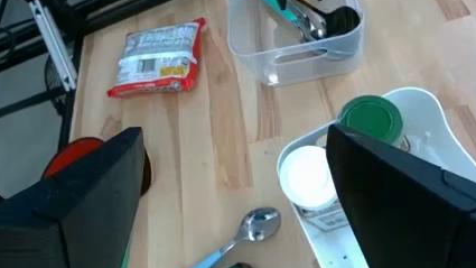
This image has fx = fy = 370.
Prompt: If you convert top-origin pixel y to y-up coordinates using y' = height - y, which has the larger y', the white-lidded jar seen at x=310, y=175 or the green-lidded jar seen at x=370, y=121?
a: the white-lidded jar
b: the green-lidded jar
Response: b

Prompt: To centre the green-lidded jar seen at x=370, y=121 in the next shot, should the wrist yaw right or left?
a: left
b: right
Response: b

